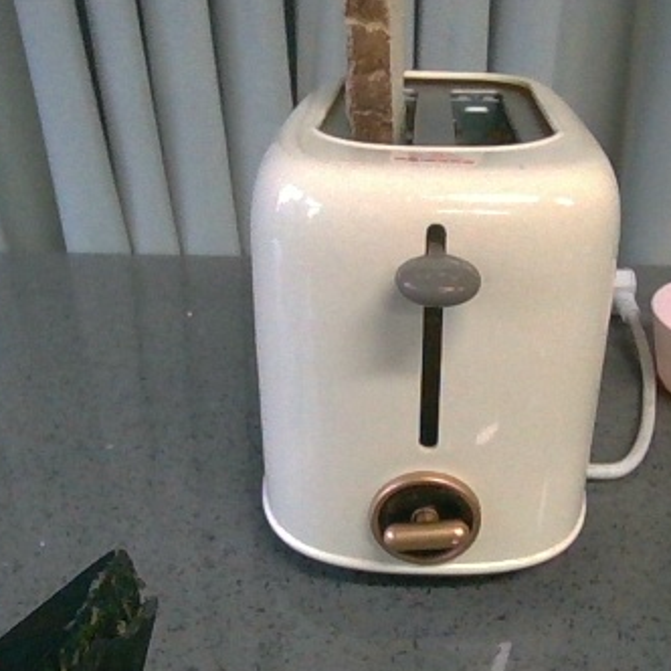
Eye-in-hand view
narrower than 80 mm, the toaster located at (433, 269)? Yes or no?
No.
